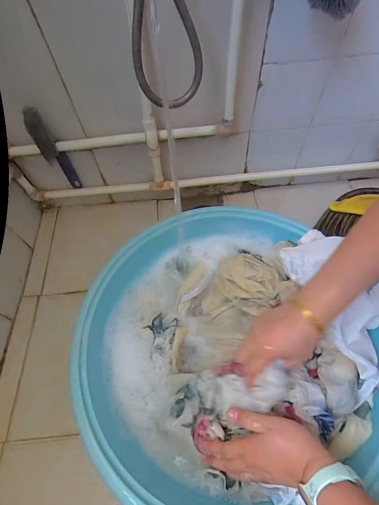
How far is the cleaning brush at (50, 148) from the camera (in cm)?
62.6
